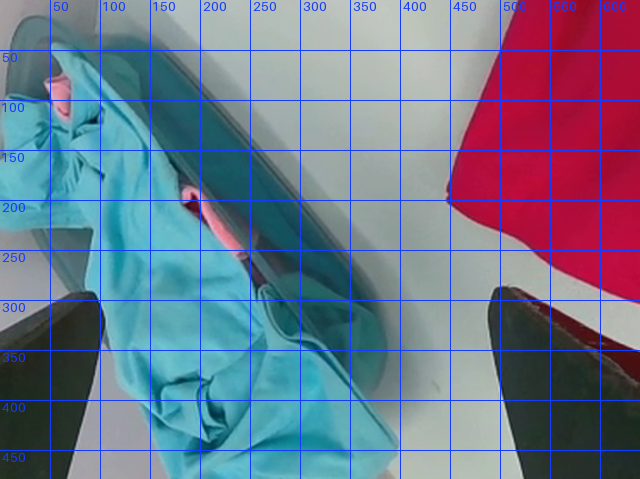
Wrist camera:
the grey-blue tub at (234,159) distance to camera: 41.3 centimetres
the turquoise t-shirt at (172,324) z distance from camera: 38.8 centimetres
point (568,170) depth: 29.1 centimetres
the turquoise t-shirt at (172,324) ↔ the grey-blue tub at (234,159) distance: 10.6 centimetres
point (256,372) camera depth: 38.3 centimetres
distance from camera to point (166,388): 40.3 centimetres
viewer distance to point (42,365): 11.5 centimetres
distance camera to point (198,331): 38.1 centimetres
